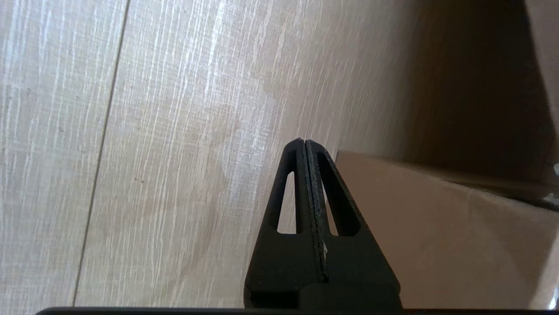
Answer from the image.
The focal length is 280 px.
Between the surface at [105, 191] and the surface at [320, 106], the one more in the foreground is the surface at [105, 191].
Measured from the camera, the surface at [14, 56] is 13.6 centimetres away.
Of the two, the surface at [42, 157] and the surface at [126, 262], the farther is the surface at [126, 262].
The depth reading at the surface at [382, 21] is 22.9 centimetres.
